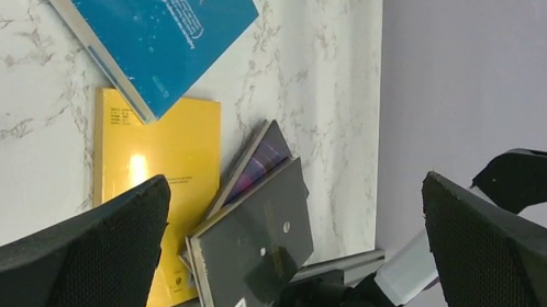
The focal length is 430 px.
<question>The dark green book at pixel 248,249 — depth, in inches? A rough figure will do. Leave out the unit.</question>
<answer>19</answer>
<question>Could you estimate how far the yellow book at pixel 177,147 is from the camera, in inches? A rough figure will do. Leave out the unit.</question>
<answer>18</answer>
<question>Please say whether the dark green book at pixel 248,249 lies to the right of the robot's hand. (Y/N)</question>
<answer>N</answer>
